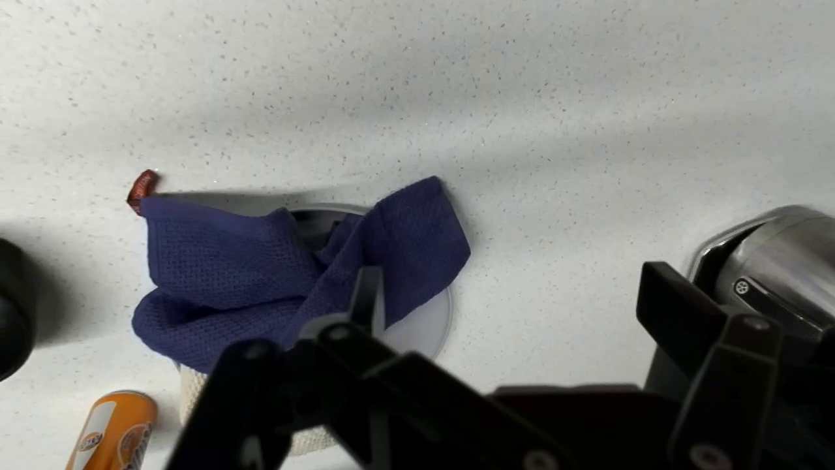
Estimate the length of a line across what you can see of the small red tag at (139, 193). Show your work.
Physical span ≈ 3.3 cm
Endpoints: (132, 208), (152, 170)
Span in the image = √((152 − 132)² + (208 − 170)²) = 43 px
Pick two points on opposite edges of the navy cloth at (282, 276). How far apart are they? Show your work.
Physical span ≈ 25.0 cm
Endpoints: (157, 286), (463, 264)
Span in the image = √((463 − 157)² + (286 − 264)²) = 307 px
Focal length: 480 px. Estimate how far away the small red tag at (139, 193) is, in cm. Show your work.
Distance from the camera = focal length × physical span ÷ span in the image = 480 × 3.3 ÷ 43 = 36.8 cm
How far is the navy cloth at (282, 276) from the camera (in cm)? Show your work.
Distance from the camera = focal length × physical span ÷ span in the image = 480 × 25.0 ÷ 307 = 39.1 cm
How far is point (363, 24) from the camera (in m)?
0.34
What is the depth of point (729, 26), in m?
0.41
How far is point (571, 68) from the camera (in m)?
0.40
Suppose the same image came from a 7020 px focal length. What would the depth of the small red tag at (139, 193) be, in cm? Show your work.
Distance from the camera = focal length × physical span ÷ span in the image = 7020 × 3.3 ÷ 43 = 538.7 cm
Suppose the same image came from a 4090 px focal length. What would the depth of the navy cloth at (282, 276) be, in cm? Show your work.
Distance from the camera = focal length × physical span ÷ span in the image = 4090 × 25.0 ÷ 307 = 333.1 cm
